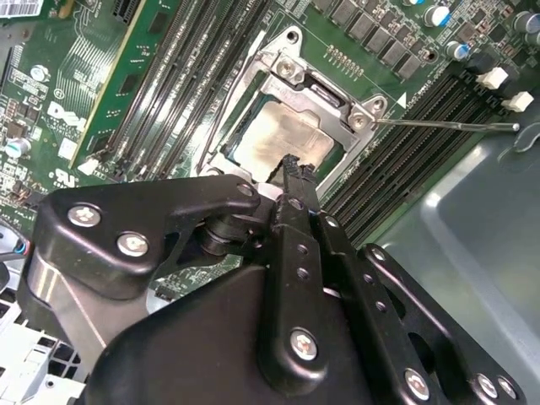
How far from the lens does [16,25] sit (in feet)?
0.406

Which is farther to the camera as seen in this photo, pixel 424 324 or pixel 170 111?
pixel 170 111

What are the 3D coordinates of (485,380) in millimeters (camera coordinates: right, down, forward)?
(53, 44, 81)

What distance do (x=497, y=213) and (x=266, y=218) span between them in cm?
12.2

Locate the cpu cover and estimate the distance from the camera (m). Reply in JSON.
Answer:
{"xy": [325, 92], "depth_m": 0.165}

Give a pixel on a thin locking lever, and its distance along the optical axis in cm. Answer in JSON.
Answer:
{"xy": [447, 126], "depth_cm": 18.0}

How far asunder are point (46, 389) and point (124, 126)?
141 millimetres

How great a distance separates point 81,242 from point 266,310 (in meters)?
0.039

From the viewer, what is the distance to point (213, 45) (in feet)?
0.513

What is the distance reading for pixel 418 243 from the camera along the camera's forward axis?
0.631 feet

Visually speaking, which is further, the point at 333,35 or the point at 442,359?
the point at 333,35

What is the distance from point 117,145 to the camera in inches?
7.03

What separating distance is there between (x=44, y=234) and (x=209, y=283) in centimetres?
3.5

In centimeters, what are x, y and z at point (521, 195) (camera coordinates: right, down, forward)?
(12.0, -0.3, 15.7)

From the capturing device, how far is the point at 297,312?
69 mm

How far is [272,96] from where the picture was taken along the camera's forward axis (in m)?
0.164

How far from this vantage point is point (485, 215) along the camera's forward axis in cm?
16.8

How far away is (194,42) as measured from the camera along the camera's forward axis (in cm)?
15.5

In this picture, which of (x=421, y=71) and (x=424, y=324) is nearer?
(x=424, y=324)
